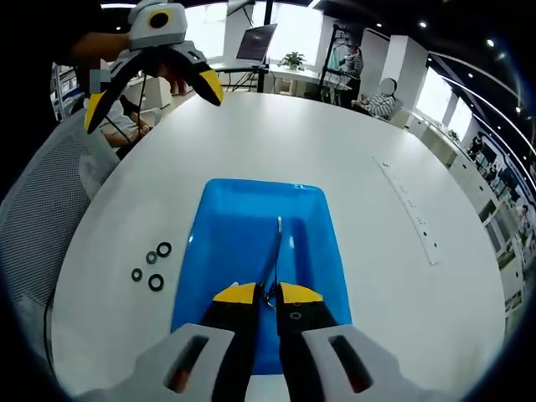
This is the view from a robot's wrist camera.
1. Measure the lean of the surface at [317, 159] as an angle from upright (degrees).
90
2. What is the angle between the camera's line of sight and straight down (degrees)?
43
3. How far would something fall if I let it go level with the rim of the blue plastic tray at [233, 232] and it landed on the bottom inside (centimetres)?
4.9
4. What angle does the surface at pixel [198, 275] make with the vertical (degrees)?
4
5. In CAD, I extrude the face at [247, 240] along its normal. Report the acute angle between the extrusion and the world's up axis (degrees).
1
